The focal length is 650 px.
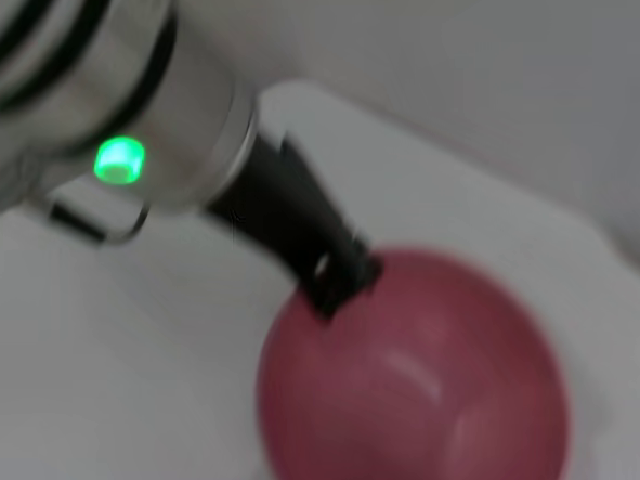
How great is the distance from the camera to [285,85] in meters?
0.71

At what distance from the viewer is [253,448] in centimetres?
40.4

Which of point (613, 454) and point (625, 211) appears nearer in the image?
point (613, 454)

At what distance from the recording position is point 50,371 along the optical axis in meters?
0.45

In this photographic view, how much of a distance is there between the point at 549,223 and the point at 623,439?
0.595ft

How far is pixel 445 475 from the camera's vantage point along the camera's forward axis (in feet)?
1.26

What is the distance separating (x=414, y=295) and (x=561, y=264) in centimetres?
12.8

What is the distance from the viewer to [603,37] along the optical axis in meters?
0.44

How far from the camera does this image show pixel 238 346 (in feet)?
1.51

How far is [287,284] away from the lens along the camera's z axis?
0.50 meters

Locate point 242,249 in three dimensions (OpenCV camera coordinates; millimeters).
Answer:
(-63, 8, 531)

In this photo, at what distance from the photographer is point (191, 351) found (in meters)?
0.46

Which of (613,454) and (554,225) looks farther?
(554,225)

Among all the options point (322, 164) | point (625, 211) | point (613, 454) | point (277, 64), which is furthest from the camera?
point (277, 64)

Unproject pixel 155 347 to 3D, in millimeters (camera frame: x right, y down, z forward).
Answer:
(-116, 76, 466)

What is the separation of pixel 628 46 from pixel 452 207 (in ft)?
0.58

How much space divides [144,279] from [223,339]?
9.4cm

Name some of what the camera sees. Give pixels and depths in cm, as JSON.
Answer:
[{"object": "bowl", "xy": [423, 384], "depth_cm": 42.0}]
